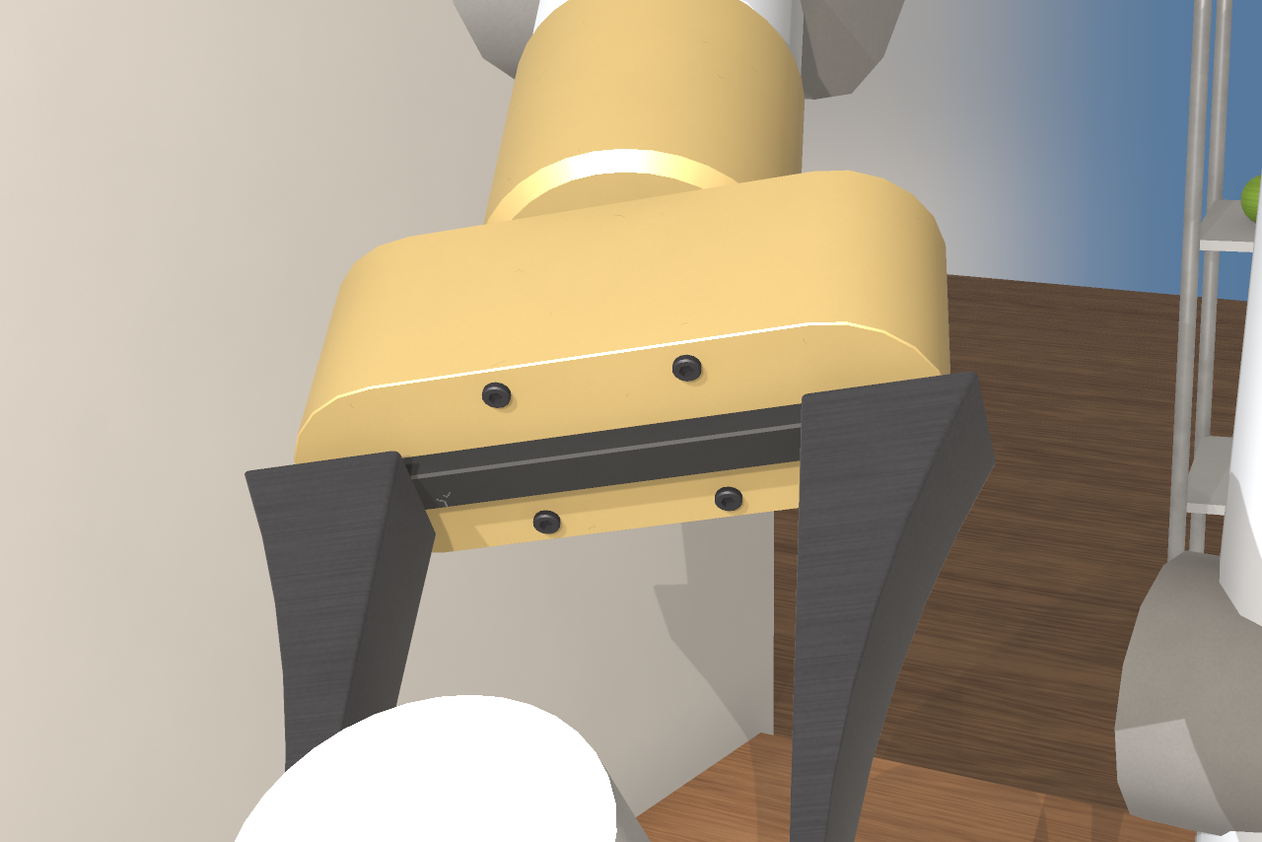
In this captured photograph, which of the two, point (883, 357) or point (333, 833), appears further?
point (883, 357)

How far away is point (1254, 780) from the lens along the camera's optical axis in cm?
56.7

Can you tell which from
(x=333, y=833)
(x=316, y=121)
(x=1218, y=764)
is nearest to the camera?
(x=333, y=833)

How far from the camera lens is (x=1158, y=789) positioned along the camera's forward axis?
58.6 centimetres

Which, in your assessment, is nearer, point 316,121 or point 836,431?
point 836,431

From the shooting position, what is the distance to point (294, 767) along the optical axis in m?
0.277

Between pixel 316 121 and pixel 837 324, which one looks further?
pixel 316 121

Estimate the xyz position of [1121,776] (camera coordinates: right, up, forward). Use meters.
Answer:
(0.132, -0.096, 0.591)

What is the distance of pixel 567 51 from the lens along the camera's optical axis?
43.1 centimetres

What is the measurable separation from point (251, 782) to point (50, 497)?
0.440ft

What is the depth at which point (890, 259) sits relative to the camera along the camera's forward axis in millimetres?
378

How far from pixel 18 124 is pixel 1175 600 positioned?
1.096 feet

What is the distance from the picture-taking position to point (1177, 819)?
594 mm

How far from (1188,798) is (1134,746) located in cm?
1.9

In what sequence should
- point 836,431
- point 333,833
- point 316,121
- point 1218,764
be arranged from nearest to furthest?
point 333,833 → point 836,431 → point 1218,764 → point 316,121

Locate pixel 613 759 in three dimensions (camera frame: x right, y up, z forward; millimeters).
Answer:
(-7, -137, 882)

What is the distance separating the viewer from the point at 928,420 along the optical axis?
35.4 cm

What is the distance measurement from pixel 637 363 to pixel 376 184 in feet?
1.164

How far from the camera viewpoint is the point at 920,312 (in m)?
0.373

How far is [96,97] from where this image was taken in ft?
1.975

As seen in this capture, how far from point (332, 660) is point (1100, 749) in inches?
92.25

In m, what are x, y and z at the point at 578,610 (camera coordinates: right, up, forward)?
(-0.020, -0.073, 0.846)

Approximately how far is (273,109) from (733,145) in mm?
289
